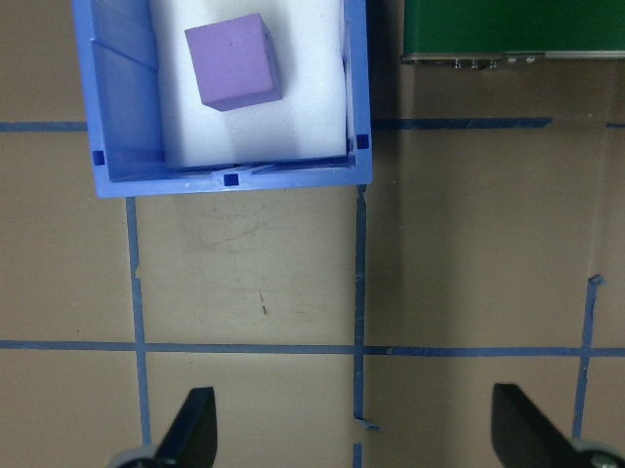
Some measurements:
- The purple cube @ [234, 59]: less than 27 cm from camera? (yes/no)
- no
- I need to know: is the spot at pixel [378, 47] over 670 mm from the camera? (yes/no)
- no
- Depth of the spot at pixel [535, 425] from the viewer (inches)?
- about 4.5 in
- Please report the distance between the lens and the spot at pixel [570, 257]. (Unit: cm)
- about 45.6 cm
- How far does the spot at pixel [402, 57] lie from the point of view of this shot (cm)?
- about 37.6 cm
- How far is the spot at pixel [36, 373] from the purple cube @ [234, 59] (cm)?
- about 42.2 cm
